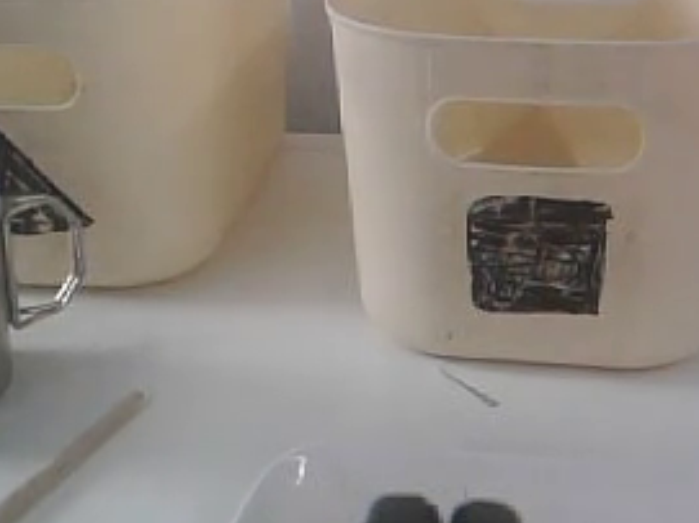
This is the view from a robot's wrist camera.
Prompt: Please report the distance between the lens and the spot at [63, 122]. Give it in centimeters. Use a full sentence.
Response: Looking through the camera, the spot at [63, 122] is about 55.8 cm away.

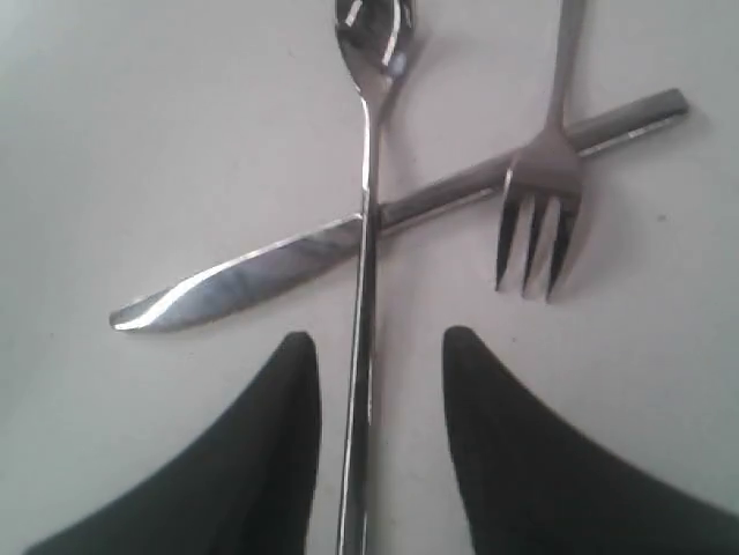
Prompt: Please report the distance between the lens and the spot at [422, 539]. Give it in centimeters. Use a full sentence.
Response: Looking through the camera, the spot at [422, 539] is about 18.1 cm away.

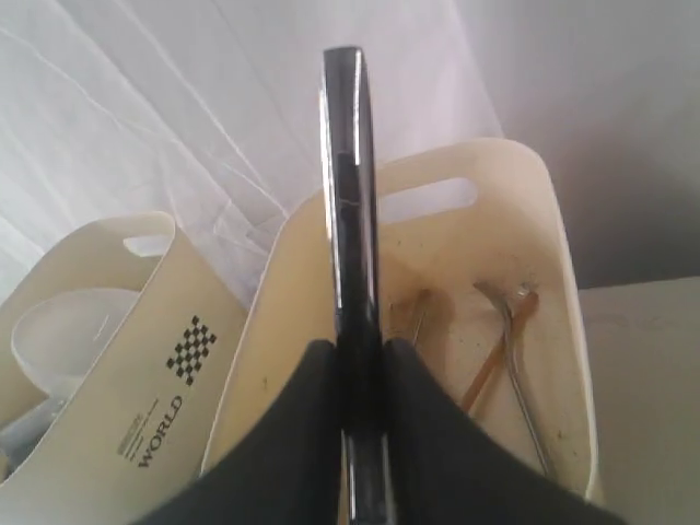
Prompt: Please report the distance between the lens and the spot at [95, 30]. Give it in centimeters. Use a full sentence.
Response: Looking through the camera, the spot at [95, 30] is about 39.3 cm away.

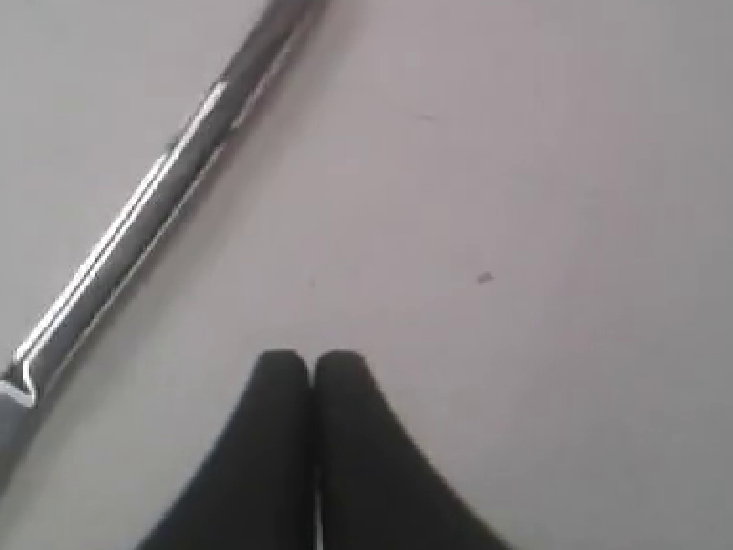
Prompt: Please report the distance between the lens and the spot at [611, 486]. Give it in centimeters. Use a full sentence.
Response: Looking through the camera, the spot at [611, 486] is about 20.2 cm away.

